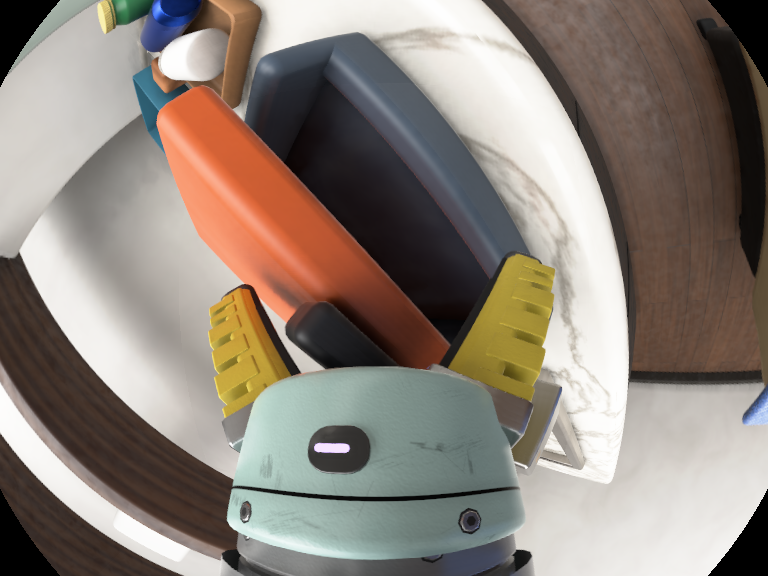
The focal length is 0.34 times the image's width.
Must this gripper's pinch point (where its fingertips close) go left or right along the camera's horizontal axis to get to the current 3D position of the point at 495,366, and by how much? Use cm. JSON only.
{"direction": "right", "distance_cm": 3.2}

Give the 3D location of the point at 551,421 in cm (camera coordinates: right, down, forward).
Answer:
(9.9, 7.9, 11.8)

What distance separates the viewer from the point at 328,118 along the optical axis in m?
0.145

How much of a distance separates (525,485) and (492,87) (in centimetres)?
218.4

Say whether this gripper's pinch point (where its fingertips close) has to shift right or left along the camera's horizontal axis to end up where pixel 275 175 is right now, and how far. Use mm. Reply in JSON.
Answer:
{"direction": "left", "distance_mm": 34}

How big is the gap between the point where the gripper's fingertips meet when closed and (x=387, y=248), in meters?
0.119

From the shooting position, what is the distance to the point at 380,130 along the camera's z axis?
0.123m

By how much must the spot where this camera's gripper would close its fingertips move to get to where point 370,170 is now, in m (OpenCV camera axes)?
(-0.006, -0.083, 0.048)

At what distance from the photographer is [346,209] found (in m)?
0.219

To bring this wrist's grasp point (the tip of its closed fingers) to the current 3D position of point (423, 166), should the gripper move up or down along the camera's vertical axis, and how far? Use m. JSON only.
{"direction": "up", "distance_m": 0.068}

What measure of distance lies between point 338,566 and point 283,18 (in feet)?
0.882

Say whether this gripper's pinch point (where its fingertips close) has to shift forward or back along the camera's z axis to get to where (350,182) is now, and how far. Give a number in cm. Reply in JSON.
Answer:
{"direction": "forward", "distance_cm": 6.9}

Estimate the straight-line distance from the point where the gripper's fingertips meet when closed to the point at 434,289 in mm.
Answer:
129

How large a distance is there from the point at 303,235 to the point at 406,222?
0.117m

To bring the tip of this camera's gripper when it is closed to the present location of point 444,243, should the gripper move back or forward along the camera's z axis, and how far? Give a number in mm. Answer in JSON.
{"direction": "forward", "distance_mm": 63}

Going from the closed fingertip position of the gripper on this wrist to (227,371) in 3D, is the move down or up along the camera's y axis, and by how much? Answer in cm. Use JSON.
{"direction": "down", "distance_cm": 2.3}

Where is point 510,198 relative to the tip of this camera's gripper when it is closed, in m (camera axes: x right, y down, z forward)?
(0.088, -0.063, 0.035)

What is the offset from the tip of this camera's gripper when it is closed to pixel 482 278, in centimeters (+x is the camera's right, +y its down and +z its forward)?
(7.6, -1.0, 6.7)

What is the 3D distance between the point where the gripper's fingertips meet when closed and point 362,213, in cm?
11.4

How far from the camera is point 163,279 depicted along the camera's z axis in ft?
1.763
